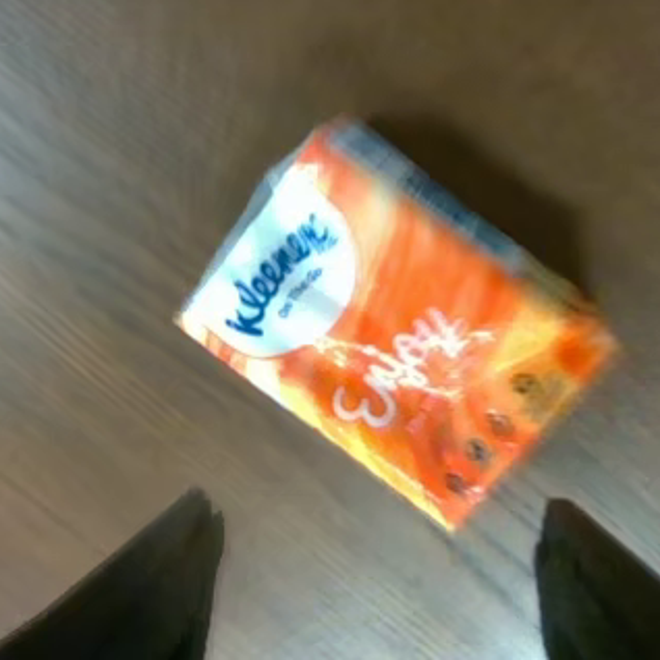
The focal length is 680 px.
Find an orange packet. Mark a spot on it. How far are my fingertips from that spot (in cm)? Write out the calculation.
Where the fingertips would meet: at (372, 532), depth: about 9.5 cm
Orange packet: at (372, 306), depth: about 13.1 cm
Forward = object depth - fingertip depth = 13.1 - 9.5 = 3.6 cm
Right of the fingertips: about 0.0 cm
Down from the fingertips: about -3.1 cm
Distance = sqrt(forward^2 + right^2 + down^2) = sqrt(3.6^2 + 0.0^2 + (-3.1)^2) = 4.8 cm
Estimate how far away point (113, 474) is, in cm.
18.2
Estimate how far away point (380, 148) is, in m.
0.138
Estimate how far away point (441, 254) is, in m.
0.128
